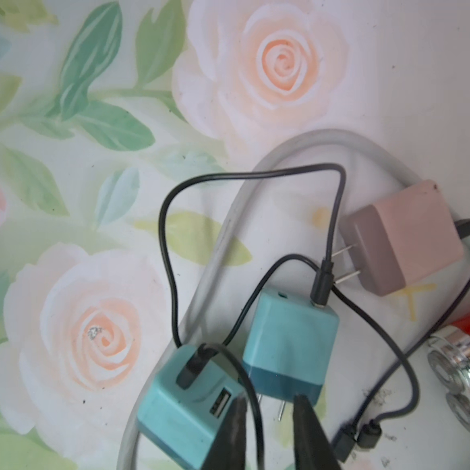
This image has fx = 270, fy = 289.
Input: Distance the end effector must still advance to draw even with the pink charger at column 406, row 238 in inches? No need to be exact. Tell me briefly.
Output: 2 inches.
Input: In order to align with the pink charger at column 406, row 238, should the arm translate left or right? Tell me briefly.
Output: For the pink charger at column 406, row 238, it's right.
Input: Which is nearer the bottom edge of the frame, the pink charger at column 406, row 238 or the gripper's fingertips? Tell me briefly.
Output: The gripper's fingertips are nearer the bottom of the frame than the pink charger at column 406, row 238.
